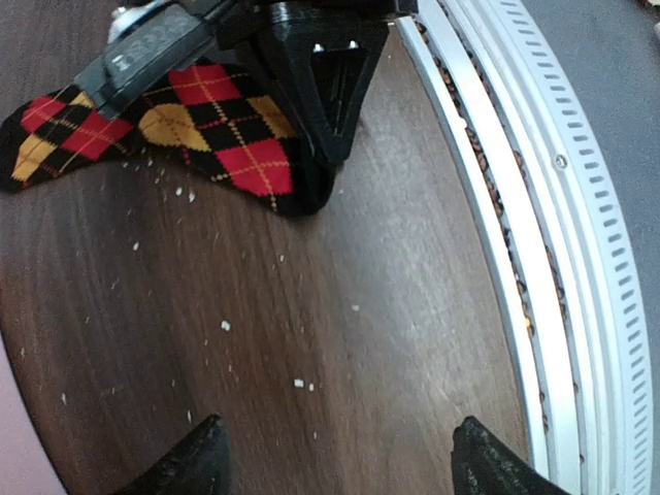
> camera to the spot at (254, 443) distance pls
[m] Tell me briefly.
About 0.174 meters.
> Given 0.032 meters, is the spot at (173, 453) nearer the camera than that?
no
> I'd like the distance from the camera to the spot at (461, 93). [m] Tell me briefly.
The camera is 0.208 meters from the spot at (461, 93).
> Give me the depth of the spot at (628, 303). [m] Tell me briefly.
The camera is 0.196 meters from the spot at (628, 303).
